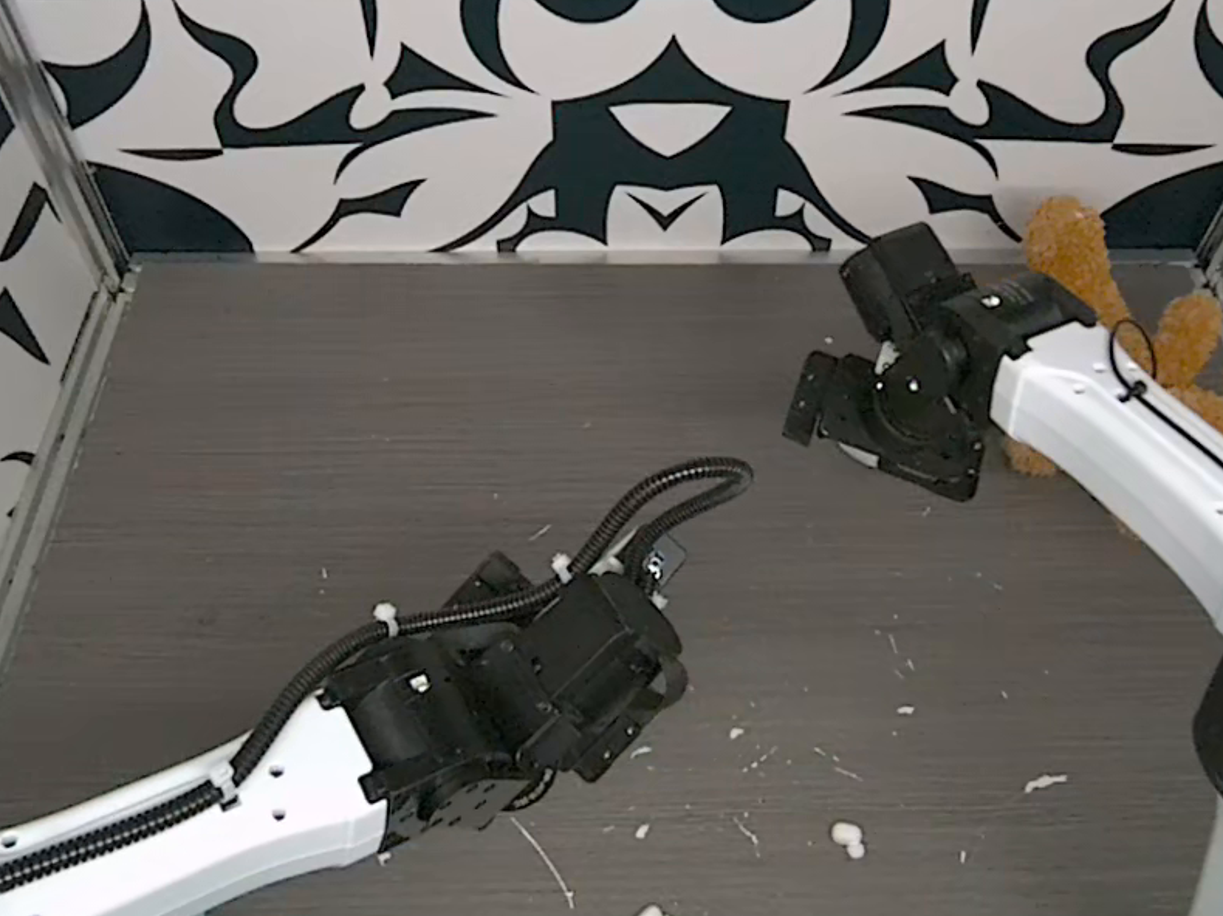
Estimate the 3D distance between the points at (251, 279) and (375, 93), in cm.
26.7
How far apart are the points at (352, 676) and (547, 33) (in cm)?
71.3
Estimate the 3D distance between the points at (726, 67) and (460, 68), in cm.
25.3
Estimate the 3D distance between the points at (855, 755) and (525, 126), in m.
0.662
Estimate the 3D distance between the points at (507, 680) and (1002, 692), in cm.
52.2
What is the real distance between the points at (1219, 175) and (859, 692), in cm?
69.5
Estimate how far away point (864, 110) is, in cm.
115.6
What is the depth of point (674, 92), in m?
1.133
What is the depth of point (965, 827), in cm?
87.0
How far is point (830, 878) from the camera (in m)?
0.854
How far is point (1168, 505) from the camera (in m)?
0.552
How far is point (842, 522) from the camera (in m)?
1.052
